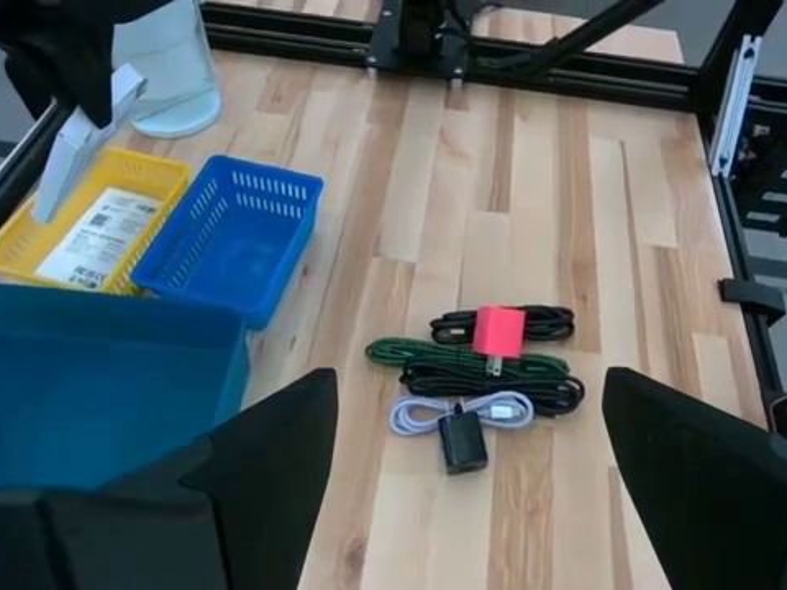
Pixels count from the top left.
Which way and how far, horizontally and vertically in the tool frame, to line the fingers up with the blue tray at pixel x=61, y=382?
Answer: left by 30.7 cm and down by 15.2 cm
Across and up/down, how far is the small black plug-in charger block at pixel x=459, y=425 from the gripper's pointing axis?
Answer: right by 1.3 cm and down by 16.9 cm
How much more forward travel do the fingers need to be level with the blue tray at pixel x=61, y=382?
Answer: 27.9 cm
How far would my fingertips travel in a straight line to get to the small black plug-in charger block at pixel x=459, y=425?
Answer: 30.0 cm
